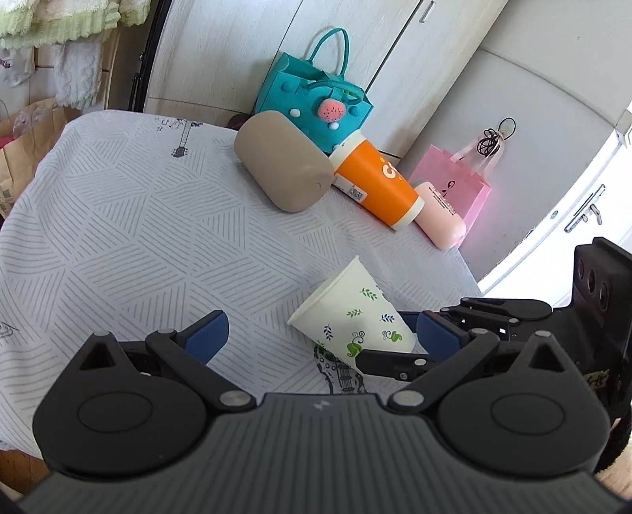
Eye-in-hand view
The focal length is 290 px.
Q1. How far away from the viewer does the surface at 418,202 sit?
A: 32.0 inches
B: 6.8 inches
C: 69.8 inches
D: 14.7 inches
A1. D

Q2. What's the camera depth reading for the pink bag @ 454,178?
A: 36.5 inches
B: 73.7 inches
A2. A

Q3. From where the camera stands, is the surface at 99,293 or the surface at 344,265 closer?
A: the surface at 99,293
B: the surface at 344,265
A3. A

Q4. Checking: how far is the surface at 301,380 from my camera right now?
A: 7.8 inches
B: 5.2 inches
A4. A

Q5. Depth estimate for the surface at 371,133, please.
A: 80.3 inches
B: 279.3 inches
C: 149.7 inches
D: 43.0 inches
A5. D

